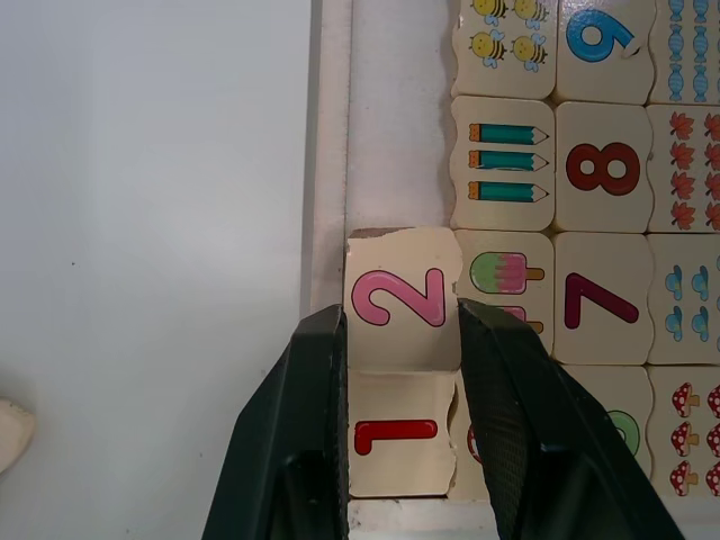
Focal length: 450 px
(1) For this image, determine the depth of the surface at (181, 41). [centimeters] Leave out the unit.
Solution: 11.7
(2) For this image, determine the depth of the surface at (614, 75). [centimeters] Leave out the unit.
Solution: 12.1
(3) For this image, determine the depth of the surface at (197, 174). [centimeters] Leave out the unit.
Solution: 11.6
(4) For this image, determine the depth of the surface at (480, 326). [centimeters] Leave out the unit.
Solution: 8.5
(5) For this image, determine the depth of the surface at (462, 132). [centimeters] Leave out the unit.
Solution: 11.7
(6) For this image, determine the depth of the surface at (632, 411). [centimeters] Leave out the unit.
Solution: 11.9
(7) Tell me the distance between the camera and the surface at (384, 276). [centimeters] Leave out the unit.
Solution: 9.9
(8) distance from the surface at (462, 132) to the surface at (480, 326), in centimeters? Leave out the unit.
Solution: 5.7
